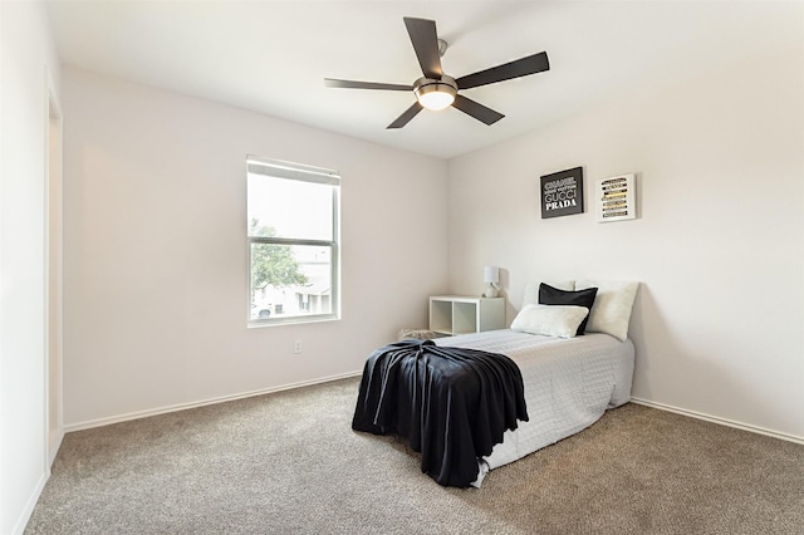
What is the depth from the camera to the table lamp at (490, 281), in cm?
428.3
